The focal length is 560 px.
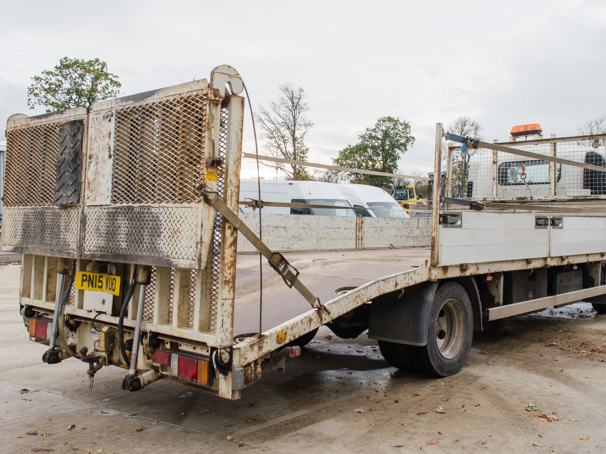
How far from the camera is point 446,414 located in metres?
4.30

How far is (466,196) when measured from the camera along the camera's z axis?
9.25m

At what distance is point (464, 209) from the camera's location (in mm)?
9129

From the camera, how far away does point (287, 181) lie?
16412mm

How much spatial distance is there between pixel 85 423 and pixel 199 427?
86 centimetres

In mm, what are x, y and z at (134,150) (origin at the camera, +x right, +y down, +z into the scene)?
(-1125, -513, 3731)

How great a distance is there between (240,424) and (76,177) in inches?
85.5

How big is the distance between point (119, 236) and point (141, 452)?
4.64 feet

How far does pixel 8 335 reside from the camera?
23.4 ft

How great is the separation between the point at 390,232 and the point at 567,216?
3598mm

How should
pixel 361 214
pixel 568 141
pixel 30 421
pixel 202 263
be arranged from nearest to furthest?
1. pixel 202 263
2. pixel 30 421
3. pixel 568 141
4. pixel 361 214

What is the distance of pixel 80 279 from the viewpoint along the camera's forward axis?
4190 mm

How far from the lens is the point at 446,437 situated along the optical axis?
386cm

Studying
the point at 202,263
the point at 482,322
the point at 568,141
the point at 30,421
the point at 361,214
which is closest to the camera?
the point at 202,263

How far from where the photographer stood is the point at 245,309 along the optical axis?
13.7 feet

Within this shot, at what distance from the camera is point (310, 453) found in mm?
3607

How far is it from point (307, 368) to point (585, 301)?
508 centimetres

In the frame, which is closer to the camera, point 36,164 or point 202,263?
point 202,263

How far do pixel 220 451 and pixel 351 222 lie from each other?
19.6 ft

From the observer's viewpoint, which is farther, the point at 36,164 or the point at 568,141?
the point at 568,141

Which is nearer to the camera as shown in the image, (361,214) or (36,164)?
(36,164)

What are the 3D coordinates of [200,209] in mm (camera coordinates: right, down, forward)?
(-603, -102, 3294)

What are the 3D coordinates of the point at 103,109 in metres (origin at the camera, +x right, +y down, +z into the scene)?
(-1.41, -0.83, 3.94)
